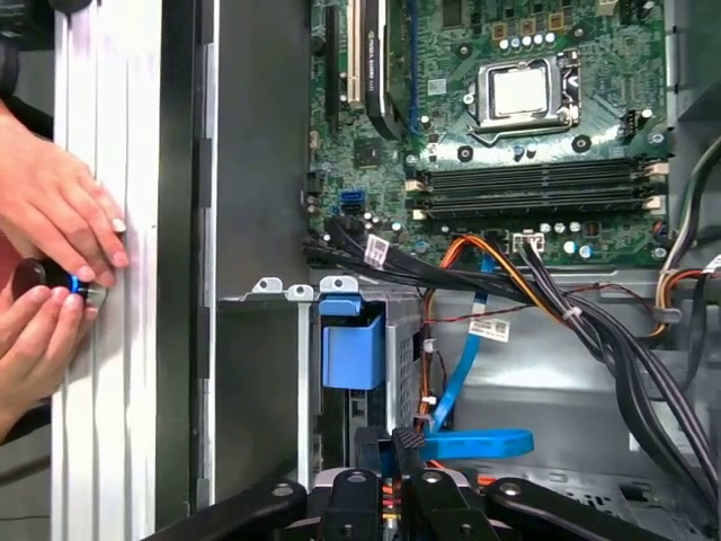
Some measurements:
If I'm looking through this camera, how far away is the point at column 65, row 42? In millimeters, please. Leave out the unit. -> 464
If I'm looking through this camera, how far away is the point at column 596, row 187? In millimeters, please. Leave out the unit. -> 283
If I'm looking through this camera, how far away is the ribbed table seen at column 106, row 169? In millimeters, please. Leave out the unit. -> 444
